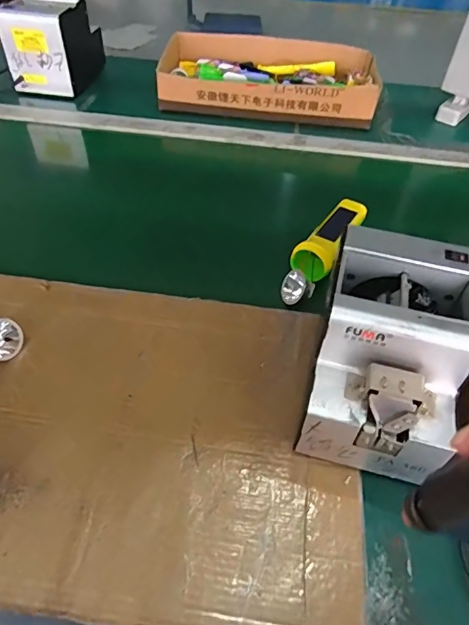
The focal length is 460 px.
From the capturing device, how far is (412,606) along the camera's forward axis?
36.3 centimetres

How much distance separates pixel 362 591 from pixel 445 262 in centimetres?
28.4

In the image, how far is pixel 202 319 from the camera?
55.4 cm

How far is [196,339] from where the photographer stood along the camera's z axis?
0.536 meters

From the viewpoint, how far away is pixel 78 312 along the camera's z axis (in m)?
0.541

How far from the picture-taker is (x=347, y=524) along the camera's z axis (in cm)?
39.8

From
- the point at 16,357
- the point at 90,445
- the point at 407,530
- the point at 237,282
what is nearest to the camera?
the point at 407,530

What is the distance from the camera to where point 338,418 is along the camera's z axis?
381 millimetres

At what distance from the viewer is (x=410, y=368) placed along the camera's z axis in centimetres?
39.1

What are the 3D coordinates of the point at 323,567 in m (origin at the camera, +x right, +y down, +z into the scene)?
(0.073, 0.209, 0.377)

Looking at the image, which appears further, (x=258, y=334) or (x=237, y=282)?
(x=237, y=282)

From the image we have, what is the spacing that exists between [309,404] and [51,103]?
829 millimetres

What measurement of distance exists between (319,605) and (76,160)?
0.959m

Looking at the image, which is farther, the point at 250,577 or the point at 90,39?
the point at 90,39

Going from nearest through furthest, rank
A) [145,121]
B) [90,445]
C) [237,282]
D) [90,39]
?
1. [90,445]
2. [145,121]
3. [90,39]
4. [237,282]

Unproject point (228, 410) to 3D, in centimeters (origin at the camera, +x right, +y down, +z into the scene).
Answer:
(-0.6, 10.0, 46.8)

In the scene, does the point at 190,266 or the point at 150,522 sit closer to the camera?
the point at 150,522

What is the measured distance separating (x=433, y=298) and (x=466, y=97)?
0.670 meters

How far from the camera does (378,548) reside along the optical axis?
391mm

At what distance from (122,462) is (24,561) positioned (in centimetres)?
10.7

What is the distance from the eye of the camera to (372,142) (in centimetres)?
84.7

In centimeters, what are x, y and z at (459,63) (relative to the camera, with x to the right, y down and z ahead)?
(42.5, -47.3, 87.3)

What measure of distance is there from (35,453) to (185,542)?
0.165 meters
